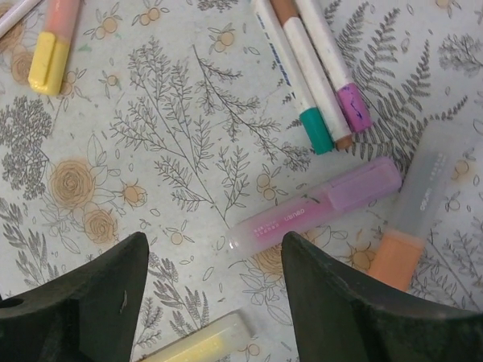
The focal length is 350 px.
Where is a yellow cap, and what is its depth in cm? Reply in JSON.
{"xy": [47, 67], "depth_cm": 26.3}
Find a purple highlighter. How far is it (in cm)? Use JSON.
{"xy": [372, 181], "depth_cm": 21.4}
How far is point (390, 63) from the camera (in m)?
0.226
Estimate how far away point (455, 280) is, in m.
0.221
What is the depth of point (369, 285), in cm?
8.7
